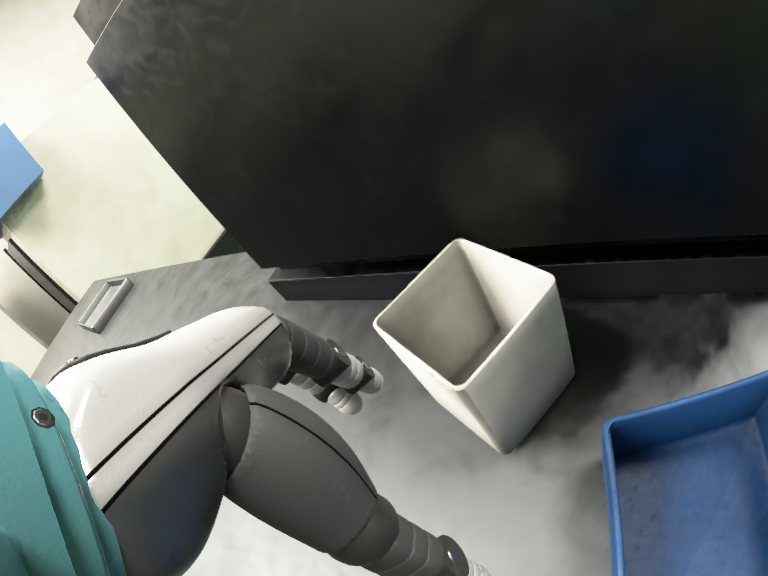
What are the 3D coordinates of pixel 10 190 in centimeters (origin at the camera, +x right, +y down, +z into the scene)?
(-223.0, -58.2, 156.2)

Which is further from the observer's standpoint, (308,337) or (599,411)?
(599,411)

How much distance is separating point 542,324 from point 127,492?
247mm

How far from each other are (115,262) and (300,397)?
8.449 feet

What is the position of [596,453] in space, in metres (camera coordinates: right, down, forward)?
(0.169, 0.131, 0.264)

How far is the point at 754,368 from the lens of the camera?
0.223 m

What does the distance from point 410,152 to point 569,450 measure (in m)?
0.265

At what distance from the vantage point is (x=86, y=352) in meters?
1.051

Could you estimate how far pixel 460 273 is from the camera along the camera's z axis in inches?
12.90

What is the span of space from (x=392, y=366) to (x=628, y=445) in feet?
0.852

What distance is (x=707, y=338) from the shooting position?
0.265 m

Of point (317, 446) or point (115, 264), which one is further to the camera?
point (115, 264)

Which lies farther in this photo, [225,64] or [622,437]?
[225,64]

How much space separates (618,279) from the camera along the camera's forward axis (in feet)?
1.067

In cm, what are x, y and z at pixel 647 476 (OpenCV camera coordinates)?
(19.6, 14.0, 22.6)

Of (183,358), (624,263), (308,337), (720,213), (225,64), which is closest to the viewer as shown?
(183,358)

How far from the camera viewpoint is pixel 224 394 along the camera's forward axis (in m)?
0.080

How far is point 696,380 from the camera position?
0.251 metres

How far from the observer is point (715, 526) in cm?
17.1

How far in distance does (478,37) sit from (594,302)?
27.4 centimetres

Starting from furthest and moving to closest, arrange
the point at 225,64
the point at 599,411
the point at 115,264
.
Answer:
the point at 115,264 → the point at 599,411 → the point at 225,64

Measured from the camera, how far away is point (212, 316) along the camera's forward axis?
11.1 cm

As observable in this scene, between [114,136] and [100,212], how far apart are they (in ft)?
1.882
